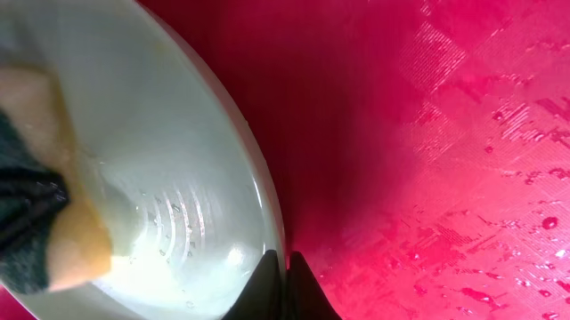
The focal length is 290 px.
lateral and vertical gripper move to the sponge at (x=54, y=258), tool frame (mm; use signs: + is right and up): [-102, -23]
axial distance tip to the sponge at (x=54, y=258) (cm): 2.6
